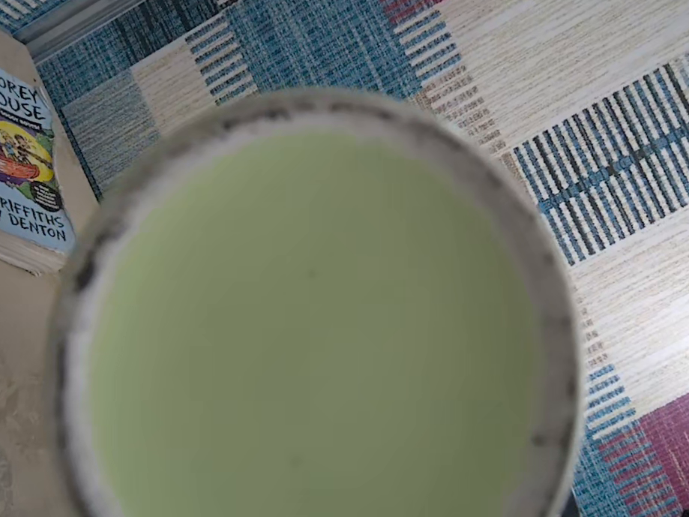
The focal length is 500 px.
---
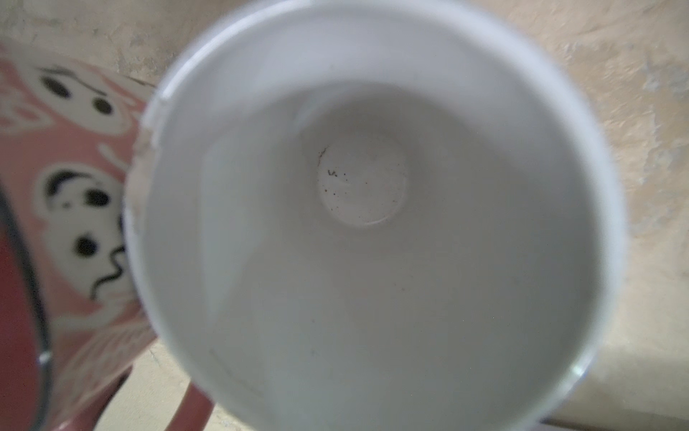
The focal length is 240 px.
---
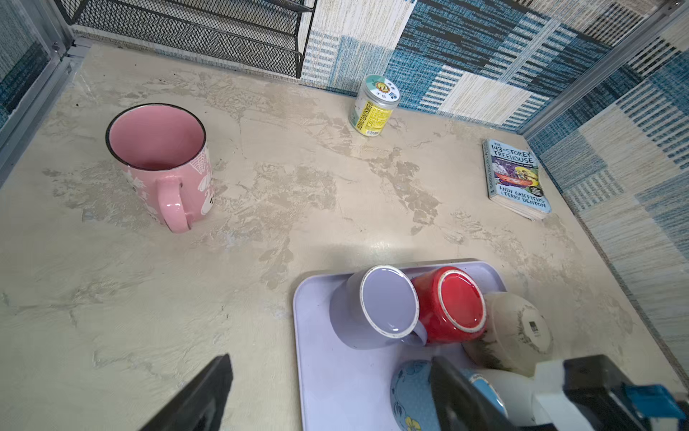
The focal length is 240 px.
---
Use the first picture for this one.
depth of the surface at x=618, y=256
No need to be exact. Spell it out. sixty-six centimetres
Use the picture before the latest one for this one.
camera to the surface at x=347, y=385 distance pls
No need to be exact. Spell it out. six centimetres
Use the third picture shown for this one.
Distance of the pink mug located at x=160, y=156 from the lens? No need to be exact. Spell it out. thirty centimetres
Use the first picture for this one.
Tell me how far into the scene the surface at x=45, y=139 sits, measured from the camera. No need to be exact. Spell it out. forty-nine centimetres
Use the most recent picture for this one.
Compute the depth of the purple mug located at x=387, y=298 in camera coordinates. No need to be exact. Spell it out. twenty-seven centimetres
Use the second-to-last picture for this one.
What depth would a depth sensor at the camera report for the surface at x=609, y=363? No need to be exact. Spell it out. fourteen centimetres
